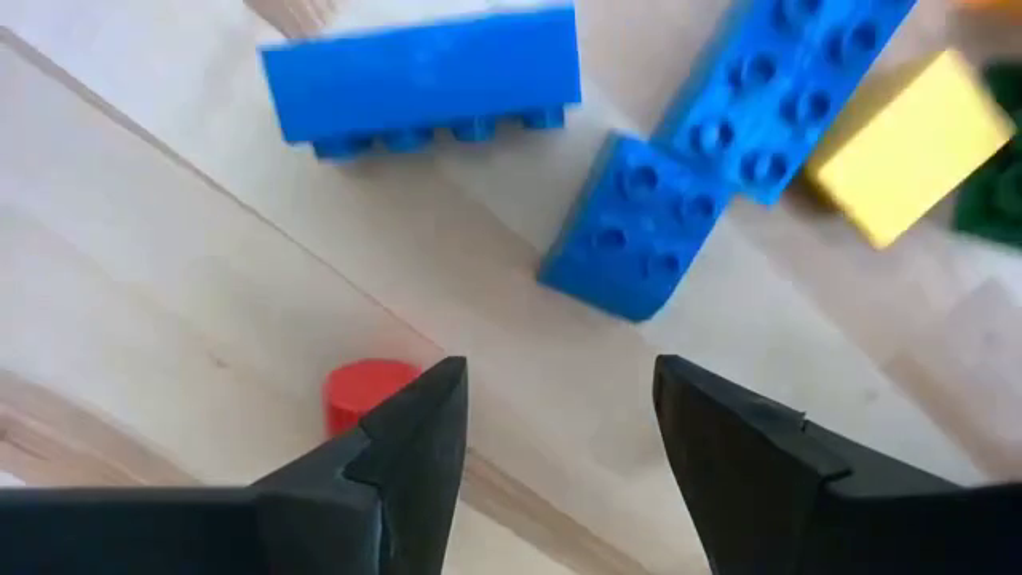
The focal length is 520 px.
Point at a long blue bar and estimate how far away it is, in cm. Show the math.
Pixel: (419, 80)
Endpoints: (275, 107), (577, 63)
Apparent span = √((577 − 275)² + (107 − 63)²) = 305 px
Physical span ≈ 6.4 cm
Depth = focal length × physical span ÷ apparent span = 520 × 6.4 ÷ 305 = 10.9 cm
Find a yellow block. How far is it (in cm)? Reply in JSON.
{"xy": [903, 144], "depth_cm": 12.6}
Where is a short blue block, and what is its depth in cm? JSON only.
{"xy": [629, 240], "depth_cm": 13.4}
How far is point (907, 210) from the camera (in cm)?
13.0
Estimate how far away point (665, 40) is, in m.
0.136
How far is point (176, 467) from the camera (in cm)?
18.4
